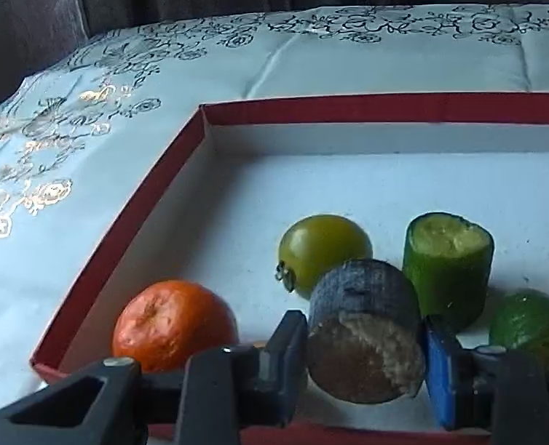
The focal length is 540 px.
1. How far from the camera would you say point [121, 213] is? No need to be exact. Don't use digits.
twenty-three centimetres
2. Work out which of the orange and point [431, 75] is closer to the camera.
the orange
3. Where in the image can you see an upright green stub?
[448, 267]
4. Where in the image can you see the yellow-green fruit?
[324, 245]
